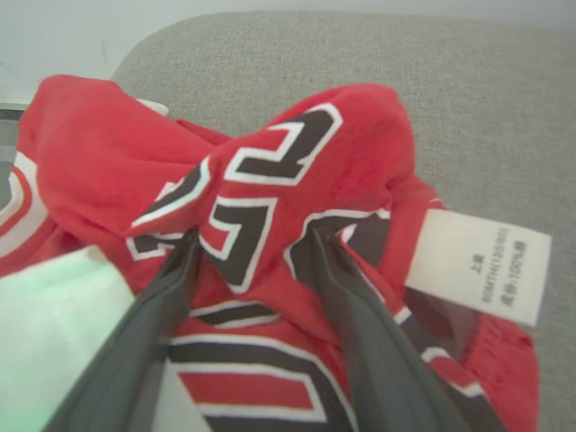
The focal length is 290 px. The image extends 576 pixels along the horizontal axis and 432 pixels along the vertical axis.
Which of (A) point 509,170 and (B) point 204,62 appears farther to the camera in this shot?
(B) point 204,62

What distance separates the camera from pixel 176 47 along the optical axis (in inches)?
9.51

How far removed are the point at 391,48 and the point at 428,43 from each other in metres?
0.026

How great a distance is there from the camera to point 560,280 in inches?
5.07

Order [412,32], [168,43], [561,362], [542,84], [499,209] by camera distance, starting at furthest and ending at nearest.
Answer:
[168,43] → [412,32] → [542,84] → [499,209] → [561,362]

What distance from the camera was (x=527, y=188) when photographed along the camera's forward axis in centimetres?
15.0

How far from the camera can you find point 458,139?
165 millimetres

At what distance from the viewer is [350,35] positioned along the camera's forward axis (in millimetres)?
224

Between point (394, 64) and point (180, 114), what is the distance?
0.146 metres

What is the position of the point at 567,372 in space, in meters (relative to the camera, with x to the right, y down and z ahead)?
(0.107, 0.060, 0.114)

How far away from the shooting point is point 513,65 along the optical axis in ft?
0.649

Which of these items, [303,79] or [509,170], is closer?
[509,170]

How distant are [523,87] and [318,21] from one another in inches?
6.00

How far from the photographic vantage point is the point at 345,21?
0.236 metres

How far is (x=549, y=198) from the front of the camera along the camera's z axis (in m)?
0.147

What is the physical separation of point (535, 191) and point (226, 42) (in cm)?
23.1

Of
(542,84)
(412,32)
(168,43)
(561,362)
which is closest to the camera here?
(561,362)

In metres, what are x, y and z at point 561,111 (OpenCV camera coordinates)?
(0.154, -0.059, 0.175)

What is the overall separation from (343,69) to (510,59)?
0.357 ft

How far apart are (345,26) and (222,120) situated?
0.427 ft

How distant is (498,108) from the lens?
17.7cm

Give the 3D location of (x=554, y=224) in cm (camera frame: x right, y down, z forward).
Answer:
(12.1, 0.4, 14.1)

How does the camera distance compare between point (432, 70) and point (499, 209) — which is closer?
point (499, 209)
